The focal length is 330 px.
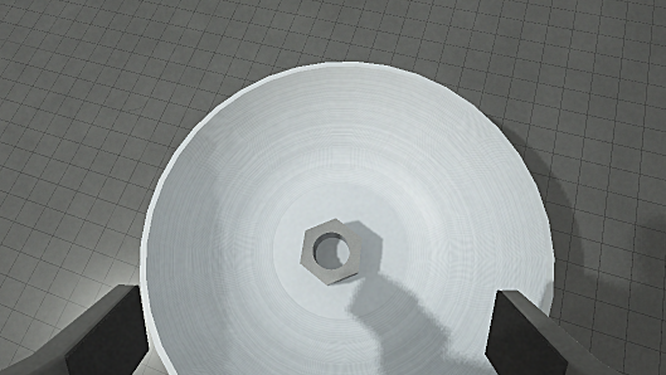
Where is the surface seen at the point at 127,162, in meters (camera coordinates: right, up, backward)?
(-0.145, 0.017, -0.227)

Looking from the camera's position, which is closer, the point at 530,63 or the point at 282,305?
the point at 282,305

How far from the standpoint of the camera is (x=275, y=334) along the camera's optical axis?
0.176 meters

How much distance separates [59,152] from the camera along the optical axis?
0.761ft

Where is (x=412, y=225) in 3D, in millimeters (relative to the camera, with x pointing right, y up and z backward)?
(47, -23, -198)

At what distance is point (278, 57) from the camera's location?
0.248 metres

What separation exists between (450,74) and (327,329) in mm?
187

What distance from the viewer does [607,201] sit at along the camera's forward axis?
20.2cm

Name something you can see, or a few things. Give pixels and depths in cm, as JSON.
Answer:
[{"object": "nut", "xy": [330, 233], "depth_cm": 18.6}, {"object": "bowl", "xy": [416, 266], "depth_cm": 19.0}]

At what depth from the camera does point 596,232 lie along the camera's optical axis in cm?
19.7

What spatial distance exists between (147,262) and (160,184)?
0.039 metres

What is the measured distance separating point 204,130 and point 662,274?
26.4cm

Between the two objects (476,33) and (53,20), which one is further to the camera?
(53,20)

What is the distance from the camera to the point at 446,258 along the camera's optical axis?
0.184m

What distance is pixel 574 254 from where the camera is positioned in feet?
0.634

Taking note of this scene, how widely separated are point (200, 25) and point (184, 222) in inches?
6.82

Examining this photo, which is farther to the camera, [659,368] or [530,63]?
[530,63]

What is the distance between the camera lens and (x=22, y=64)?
0.260 meters
